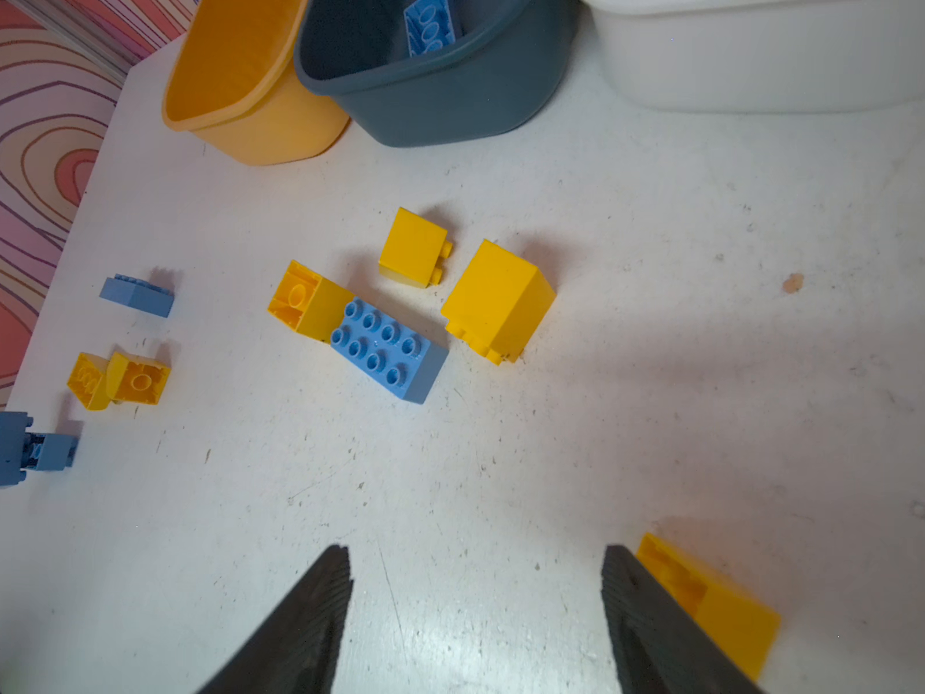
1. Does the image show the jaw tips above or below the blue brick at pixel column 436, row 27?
Below.
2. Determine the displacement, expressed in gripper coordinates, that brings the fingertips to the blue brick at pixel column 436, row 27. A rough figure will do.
2 cm to the left, 15 cm up, 24 cm forward.
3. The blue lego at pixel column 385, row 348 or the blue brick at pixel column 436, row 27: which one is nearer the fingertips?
The blue lego.
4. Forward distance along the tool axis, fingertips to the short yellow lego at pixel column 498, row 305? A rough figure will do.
10 cm.
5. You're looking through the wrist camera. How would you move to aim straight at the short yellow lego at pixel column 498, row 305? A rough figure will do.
1 cm to the right, 3 cm up.
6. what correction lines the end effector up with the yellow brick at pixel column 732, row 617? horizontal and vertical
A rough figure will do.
8 cm to the right, 3 cm down.
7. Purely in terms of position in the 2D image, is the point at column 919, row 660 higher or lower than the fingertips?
Lower.
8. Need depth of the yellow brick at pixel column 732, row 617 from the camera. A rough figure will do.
11 cm.
